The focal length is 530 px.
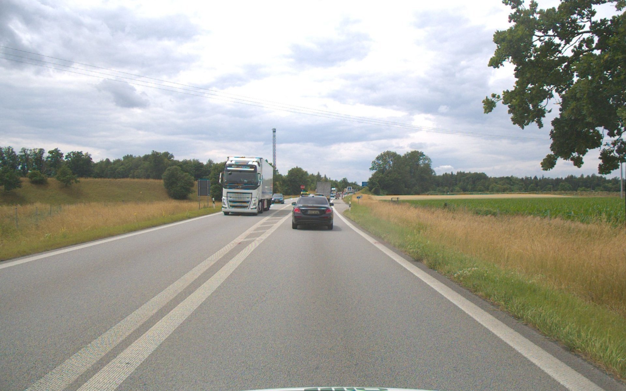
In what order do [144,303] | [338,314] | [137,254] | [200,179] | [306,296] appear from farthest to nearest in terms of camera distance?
[200,179], [137,254], [306,296], [144,303], [338,314]

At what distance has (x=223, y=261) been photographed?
11.6 meters

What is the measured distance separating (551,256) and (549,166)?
6.92 ft

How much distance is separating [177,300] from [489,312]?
13.9 ft

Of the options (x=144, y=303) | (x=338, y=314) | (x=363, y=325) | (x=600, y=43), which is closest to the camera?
(x=363, y=325)

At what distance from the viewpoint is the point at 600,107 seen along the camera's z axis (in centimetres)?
788

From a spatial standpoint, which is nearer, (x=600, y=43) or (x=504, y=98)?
(x=600, y=43)

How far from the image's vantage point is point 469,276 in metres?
9.50

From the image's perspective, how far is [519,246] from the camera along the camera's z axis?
13.3 metres

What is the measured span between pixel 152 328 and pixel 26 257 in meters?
7.91

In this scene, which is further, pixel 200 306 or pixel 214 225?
pixel 214 225

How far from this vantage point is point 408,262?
39.1 ft

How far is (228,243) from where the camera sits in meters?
15.5

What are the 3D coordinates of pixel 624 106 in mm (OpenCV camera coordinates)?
(3190, -851, 5474)

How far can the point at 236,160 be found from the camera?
38575 mm

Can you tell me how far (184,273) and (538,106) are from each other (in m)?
6.97

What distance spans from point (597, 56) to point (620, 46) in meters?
0.36

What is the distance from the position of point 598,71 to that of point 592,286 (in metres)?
3.67

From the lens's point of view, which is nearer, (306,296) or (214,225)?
(306,296)

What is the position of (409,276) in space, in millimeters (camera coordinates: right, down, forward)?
(1693, 1486, 9761)

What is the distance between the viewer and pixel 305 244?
15.5 meters

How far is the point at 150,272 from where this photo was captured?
10.1 metres

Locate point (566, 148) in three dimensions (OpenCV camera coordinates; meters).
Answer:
(4.29, -0.72, 9.08)
